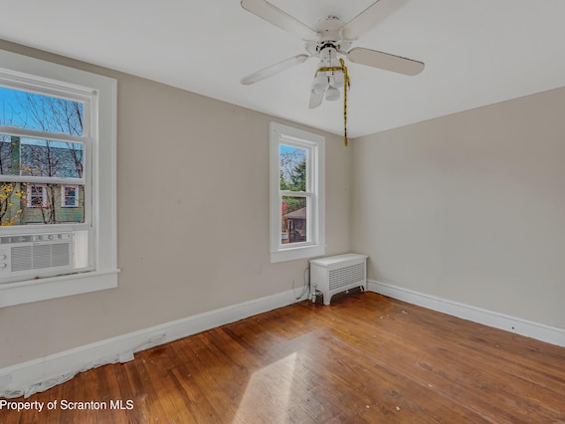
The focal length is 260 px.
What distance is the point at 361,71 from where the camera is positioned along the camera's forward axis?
210cm

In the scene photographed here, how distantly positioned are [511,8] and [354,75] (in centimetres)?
98

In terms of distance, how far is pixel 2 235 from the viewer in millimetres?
1734

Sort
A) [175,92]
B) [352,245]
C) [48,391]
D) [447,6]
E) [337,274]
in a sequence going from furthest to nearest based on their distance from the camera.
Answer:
[352,245] → [337,274] → [175,92] → [48,391] → [447,6]

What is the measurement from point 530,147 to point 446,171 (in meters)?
0.74

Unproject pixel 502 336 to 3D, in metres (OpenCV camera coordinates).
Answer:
(2.16, 1.22, 2.55)

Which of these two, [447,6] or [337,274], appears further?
[337,274]

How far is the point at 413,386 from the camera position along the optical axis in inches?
72.4

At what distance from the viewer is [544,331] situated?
2.46 m

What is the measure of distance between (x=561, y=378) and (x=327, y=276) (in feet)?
6.75

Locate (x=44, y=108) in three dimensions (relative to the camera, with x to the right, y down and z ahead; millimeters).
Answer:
(-1813, -783, 1922)

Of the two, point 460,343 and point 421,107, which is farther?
point 421,107

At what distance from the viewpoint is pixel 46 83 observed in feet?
6.20

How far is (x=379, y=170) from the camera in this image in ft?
12.4

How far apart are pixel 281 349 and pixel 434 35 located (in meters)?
2.65

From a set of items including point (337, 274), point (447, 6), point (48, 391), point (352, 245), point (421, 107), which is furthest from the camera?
point (352, 245)

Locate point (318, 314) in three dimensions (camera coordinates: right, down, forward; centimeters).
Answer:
(43, 121, 305)

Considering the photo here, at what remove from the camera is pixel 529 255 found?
2555 millimetres

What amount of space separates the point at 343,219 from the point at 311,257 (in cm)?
90

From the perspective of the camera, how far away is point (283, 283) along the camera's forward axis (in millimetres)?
3276

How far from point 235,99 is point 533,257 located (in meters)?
3.36

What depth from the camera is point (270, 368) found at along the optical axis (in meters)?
2.02

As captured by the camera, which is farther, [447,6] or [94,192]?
[94,192]
